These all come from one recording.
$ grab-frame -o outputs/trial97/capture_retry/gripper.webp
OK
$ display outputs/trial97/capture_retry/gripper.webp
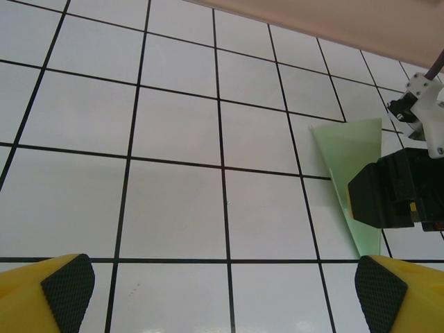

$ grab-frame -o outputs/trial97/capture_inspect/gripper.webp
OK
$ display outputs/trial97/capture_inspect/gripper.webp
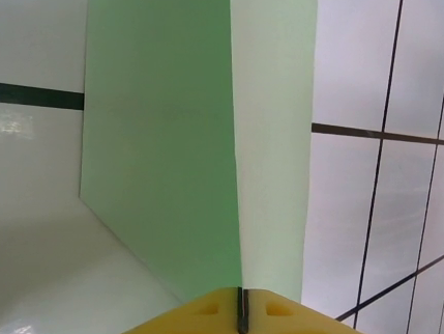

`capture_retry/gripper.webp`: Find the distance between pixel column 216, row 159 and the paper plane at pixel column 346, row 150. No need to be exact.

About 19 cm

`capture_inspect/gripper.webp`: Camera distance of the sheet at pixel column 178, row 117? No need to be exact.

About 11 cm

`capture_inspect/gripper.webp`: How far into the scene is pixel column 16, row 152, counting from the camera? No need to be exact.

About 9 cm

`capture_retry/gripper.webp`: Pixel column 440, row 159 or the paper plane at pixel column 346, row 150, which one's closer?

Pixel column 440, row 159

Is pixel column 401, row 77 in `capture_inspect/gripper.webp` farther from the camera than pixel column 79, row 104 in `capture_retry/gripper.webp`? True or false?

False

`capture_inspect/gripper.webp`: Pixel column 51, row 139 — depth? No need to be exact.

About 9 cm

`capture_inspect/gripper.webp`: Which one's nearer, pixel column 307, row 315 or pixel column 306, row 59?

Pixel column 307, row 315

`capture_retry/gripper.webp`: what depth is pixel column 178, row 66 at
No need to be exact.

About 36 cm

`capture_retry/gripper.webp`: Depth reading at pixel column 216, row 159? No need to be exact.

About 31 cm

